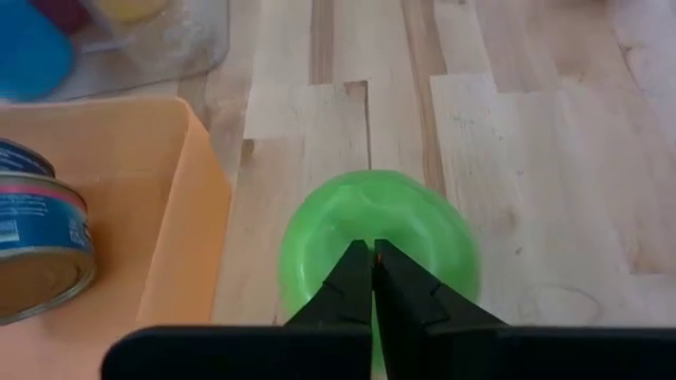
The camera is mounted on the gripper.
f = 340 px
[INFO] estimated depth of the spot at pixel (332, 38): 10.6 in
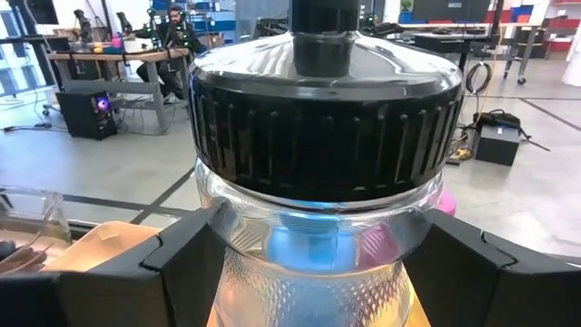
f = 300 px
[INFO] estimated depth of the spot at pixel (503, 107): 144.0 in
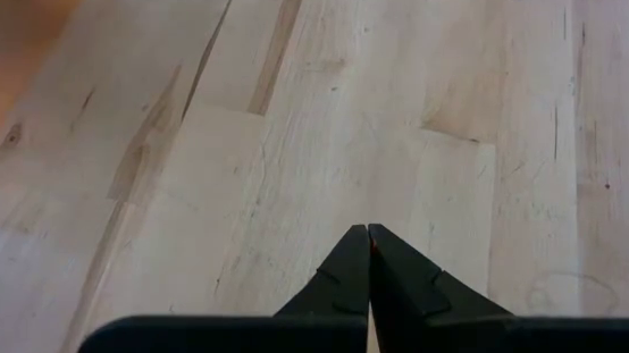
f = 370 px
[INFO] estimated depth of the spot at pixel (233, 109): 8.3 in
